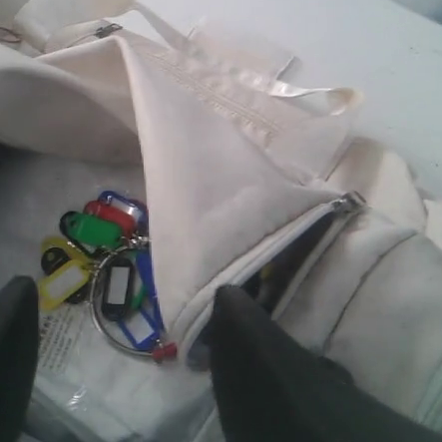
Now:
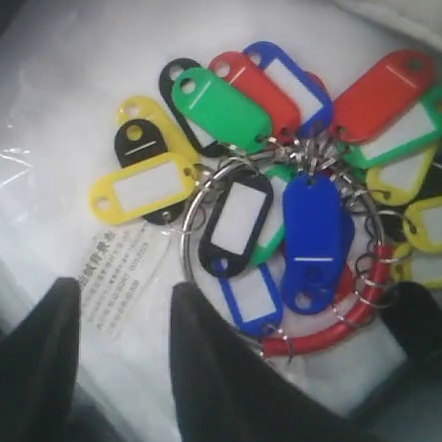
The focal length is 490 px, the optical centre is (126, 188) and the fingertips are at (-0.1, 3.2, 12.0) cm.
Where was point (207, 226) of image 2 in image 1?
[103, 294]
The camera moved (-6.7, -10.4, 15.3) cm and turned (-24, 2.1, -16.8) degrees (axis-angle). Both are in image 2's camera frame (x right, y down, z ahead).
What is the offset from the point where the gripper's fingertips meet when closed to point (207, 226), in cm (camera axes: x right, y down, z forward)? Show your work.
Match in image 1: (103, 294)
Lens distortion: small
With the camera's turn undone = (103, 294) rotated by (24, -2.1, 16.8) degrees = (85, 75)
Disparity in y = 75 - 226 = -151 px
Pixels from centre = 75 - 188 = -113 px
Depth = (focal length · move down - pixels from centre · move ahead) / disparity = (490 · (-10.4) - (-113) · 15.3) / (-151) = (-5096 - (-1728.9)) / (-151) = -3367.1 / (-151) = 22.3 cm
Right of the camera = (x - centre x) · depth / focal length = (207 - 126) · 22.3 / 490 = 3.7 cm
Down from the camera = (y - centre y) · depth / focal length = (226 - 188) · 22.3 / 490 = 1.7 cm
Offset = (right, down, depth) - fingertips = (3.7, 1.7, 22.3) - (-0.1, 3.2, 12.0) = (3.8, -1.5, 10.3) cm
Would closing now pinch that exact spot? no
